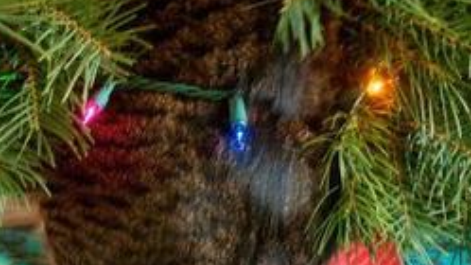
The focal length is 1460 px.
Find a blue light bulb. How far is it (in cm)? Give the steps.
Location: (239, 127)
Edges: (237, 93), (241, 156)
Span in pixels = √((241 - 237)² + (156 - 93)²) = 63 px
Real span ≈ 4.5 cm
Distance from the camera = focal length × real span / span in pixels = 1460 × 4.5 / 63 = 104.3 cm
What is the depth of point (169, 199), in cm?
107.1
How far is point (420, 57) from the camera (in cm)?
106.3
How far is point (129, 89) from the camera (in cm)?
108.0
